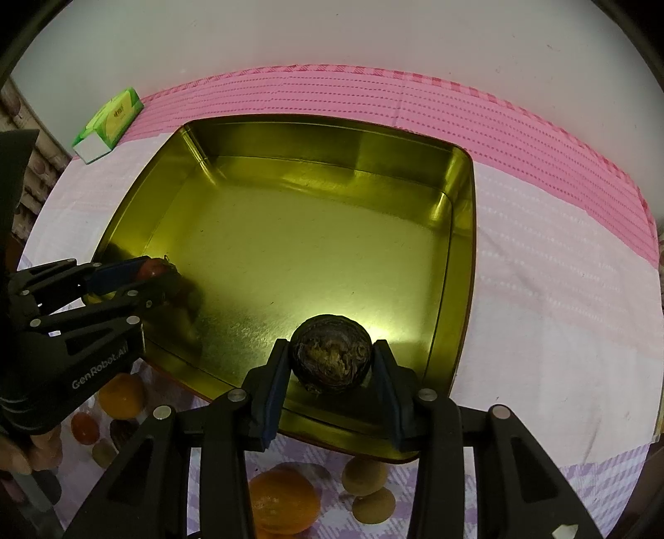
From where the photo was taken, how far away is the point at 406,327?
14.6cm

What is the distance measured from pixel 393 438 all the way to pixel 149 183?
23.6 cm

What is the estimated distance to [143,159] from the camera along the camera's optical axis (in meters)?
0.236

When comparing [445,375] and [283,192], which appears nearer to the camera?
[445,375]

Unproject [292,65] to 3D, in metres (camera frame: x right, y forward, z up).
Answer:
(-0.055, 0.271, 0.315)

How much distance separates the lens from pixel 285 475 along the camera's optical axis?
0.107 m

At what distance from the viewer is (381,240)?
6.58 inches

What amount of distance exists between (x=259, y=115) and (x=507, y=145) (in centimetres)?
24.4

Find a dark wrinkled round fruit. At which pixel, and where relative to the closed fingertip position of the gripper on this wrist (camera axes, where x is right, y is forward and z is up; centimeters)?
[331, 358], offset (-0.1, -2.5, 0.4)

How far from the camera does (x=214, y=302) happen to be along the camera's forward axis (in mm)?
161

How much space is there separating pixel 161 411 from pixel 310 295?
4.33 inches

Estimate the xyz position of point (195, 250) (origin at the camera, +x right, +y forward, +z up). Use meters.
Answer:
(-0.104, 0.177, 0.024)

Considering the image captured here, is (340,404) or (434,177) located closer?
(340,404)

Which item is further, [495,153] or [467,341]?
[495,153]

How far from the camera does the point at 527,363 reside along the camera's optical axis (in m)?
0.128

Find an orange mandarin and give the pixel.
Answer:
(284, 506)

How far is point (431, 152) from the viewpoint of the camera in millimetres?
142

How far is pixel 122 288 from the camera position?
108mm

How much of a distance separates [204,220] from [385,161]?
0.148 metres
